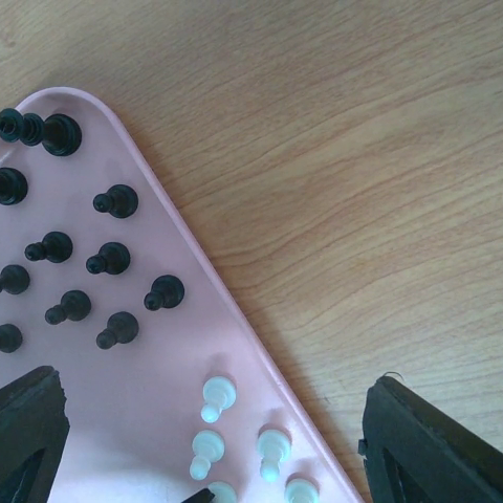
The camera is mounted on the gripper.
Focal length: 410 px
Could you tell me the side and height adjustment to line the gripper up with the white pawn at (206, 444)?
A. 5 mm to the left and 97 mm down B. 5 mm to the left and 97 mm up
A. 5 mm to the left and 97 mm down

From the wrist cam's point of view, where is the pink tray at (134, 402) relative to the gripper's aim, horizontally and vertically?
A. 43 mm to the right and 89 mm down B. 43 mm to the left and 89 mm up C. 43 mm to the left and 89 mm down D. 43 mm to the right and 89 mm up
C. 43 mm to the left and 89 mm down

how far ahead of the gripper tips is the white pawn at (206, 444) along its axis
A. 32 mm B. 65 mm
B. 65 mm

